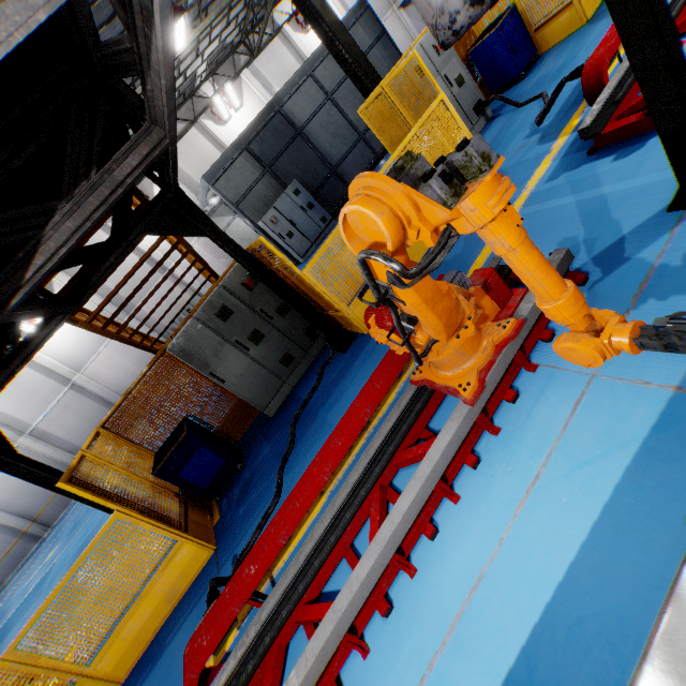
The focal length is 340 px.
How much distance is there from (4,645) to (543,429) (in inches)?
676

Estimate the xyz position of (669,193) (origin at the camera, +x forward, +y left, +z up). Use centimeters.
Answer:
(308, -293, 134)

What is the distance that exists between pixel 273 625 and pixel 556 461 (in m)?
2.69

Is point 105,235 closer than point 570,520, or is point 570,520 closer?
point 570,520

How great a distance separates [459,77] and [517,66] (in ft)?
4.96

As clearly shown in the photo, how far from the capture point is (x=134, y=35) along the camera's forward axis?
193cm

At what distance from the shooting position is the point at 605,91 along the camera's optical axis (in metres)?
4.18

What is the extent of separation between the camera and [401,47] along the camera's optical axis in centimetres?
2502

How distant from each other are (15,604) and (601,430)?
69.6 feet

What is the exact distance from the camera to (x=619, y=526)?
6.43 ft

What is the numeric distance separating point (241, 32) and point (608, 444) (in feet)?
87.2

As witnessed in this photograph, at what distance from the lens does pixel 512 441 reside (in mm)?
2732

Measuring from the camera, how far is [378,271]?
1775 millimetres

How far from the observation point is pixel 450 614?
2305 mm

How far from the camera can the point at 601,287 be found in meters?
3.00

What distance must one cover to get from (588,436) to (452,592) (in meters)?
1.43

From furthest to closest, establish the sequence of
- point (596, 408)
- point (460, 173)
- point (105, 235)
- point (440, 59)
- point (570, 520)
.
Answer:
point (105, 235), point (440, 59), point (596, 408), point (570, 520), point (460, 173)

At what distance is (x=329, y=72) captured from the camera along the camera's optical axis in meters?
13.5

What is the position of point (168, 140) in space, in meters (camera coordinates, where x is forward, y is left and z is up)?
(2.96, 1.51, 1.75)

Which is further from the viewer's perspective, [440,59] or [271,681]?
[440,59]

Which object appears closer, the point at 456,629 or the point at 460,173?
the point at 460,173

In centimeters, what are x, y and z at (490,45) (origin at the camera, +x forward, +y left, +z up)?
(760, -326, 659)

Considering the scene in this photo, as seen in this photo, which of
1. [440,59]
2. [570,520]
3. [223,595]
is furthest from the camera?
[440,59]
